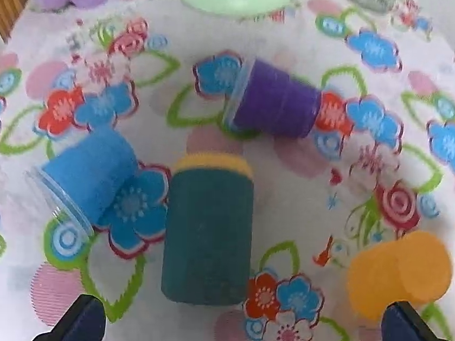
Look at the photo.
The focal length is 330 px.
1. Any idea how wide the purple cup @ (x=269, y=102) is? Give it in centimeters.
8.0 centimeters
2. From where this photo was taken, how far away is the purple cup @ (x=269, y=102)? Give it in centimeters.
28.5 centimeters
